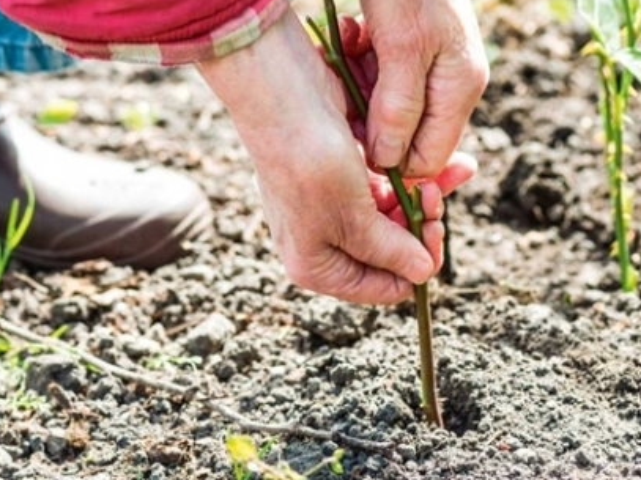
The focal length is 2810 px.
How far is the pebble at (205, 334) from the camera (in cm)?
161.3
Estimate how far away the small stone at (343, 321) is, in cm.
160.9
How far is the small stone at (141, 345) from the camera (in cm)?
161.7
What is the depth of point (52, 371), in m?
1.59
